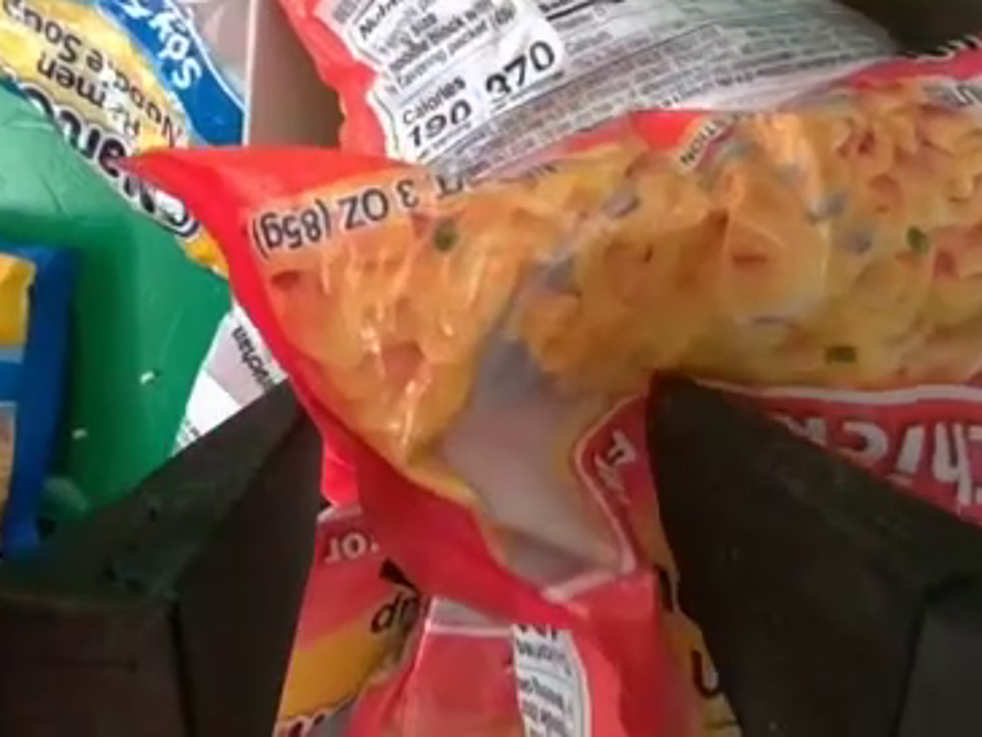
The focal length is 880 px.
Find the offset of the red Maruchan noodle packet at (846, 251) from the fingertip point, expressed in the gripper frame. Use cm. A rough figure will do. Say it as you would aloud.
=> Four centimetres to the right, then two centimetres up, then zero centimetres back
